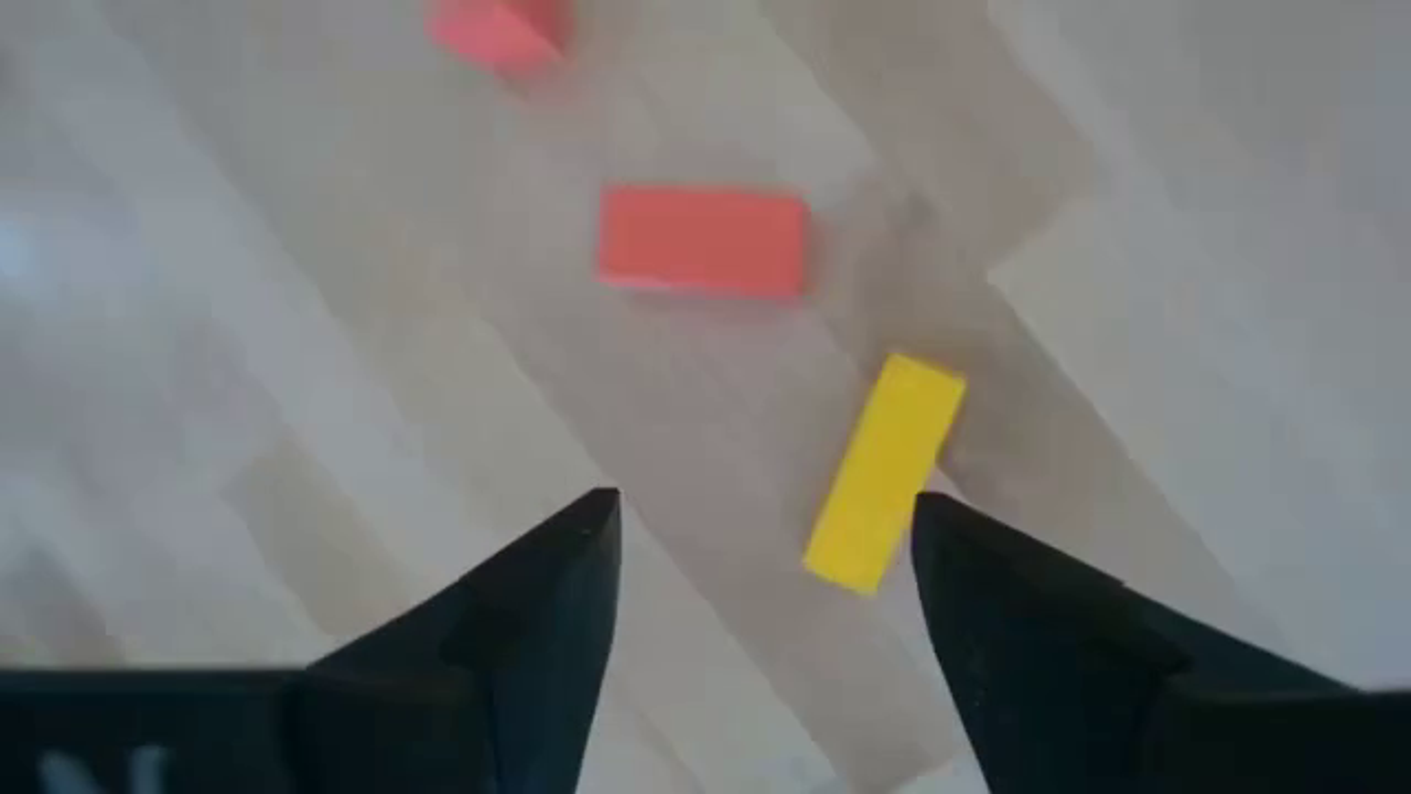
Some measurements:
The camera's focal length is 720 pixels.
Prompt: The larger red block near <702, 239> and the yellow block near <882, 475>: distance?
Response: 3.6in

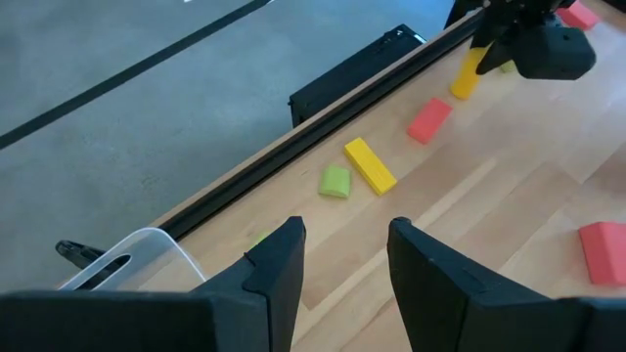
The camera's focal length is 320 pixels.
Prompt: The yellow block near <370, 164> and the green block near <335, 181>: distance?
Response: 1.9in

